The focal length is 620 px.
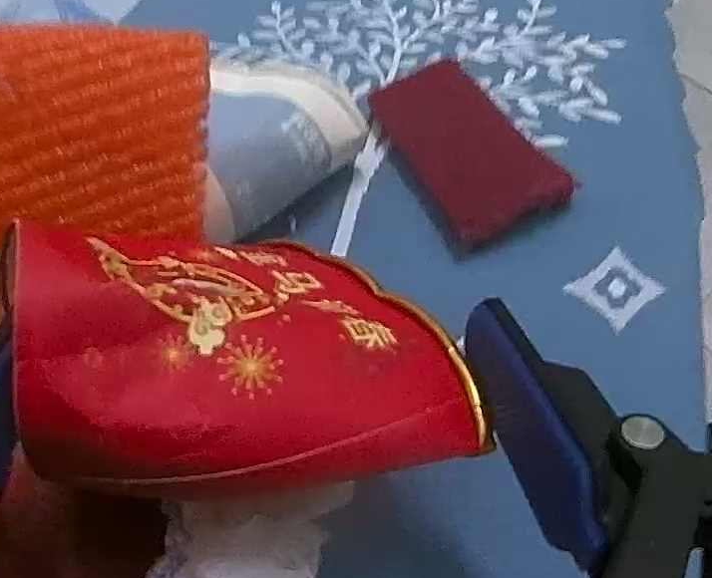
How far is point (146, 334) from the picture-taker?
94 mm

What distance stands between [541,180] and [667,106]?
0.09 m

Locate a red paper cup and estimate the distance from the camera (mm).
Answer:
(218, 357), 97 mm

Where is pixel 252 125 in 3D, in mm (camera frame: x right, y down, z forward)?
(-35, -56, 202)

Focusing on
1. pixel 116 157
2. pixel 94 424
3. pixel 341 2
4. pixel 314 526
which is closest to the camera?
pixel 94 424

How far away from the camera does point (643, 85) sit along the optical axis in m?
0.24

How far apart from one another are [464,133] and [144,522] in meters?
0.17

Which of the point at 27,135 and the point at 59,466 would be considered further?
the point at 27,135

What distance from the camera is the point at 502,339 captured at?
0.346ft

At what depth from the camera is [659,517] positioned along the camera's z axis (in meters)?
0.07

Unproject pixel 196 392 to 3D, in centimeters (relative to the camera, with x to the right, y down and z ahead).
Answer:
(-2.4, 1.7, 9.3)

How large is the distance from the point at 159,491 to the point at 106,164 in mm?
92

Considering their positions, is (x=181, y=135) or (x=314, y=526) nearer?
(x=314, y=526)

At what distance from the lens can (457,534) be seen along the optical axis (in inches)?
6.03

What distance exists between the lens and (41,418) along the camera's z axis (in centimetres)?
8.4

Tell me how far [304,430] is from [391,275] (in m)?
0.12

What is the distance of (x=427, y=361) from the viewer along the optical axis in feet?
0.36

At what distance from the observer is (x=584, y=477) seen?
3.02 inches
